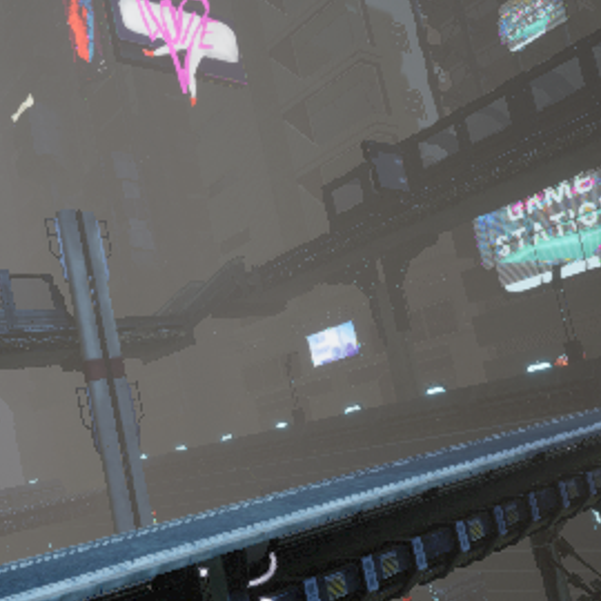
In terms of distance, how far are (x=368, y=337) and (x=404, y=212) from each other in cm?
2116

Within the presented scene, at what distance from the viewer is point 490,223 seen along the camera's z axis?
47.4 meters

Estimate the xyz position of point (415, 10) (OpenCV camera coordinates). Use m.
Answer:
(6.84, -18.12, 49.79)

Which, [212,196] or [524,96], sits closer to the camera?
[524,96]

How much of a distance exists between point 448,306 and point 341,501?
147 feet

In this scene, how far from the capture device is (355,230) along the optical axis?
1639 inches

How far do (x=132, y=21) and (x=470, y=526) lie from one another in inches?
2246

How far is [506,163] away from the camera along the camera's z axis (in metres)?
36.2

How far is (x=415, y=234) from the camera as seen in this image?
42659mm

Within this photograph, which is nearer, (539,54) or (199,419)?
(539,54)

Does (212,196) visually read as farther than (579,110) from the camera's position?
Yes

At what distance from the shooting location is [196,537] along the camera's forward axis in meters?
10.0

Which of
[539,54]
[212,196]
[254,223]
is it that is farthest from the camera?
[212,196]

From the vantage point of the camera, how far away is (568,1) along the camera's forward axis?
46.2 meters

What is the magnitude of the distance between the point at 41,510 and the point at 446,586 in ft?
122

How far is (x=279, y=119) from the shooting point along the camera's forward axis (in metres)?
66.3

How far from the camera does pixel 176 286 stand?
76.9m

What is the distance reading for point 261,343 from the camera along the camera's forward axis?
7901cm

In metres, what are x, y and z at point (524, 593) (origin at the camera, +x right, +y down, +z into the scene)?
(10.48, 14.06, 34.28)

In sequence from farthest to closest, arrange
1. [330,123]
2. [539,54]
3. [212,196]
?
[212,196], [330,123], [539,54]

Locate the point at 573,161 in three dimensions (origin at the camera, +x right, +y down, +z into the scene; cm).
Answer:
(1221, -609, 3614)

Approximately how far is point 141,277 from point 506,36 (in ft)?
144

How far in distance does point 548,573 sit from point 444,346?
1396 inches
